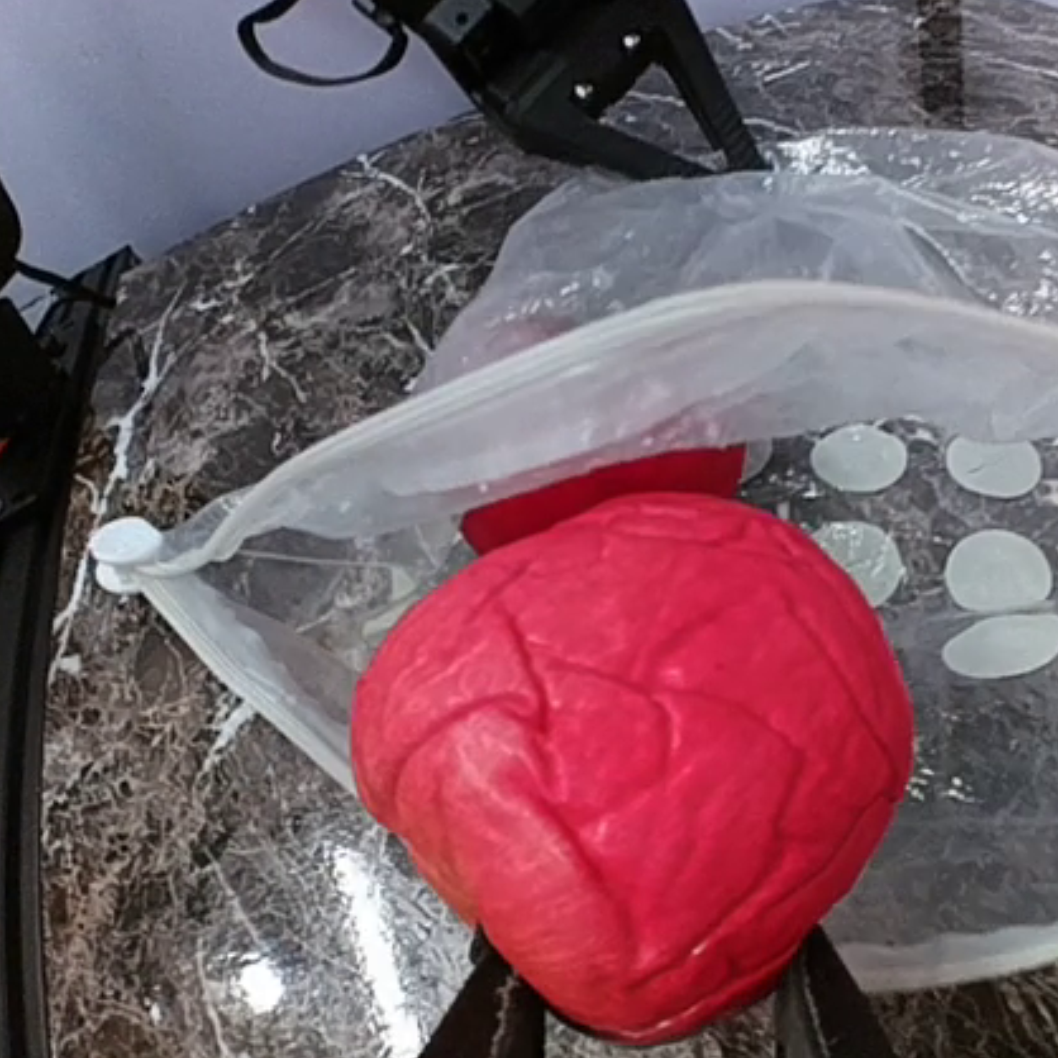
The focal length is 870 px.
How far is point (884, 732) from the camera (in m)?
0.092
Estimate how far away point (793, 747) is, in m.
0.084
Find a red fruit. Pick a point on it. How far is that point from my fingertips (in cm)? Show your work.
Where the fingertips would meet: pixel (661, 960), depth ≈ 9.4 cm
Red fruit: pixel (634, 735), depth ≈ 8.1 cm
Ahead = object depth − fingertip depth = 8.1 − 9.4 = -1.3 cm
Right of the fingertips ≈ -0.3 cm
Down from the fingertips ≈ -3.2 cm
Distance = √(ahead² + right² + down²) = √((-1.3)² + (-0.3)² + (-3.2)²) = 3.5 cm
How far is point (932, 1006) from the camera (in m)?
0.152
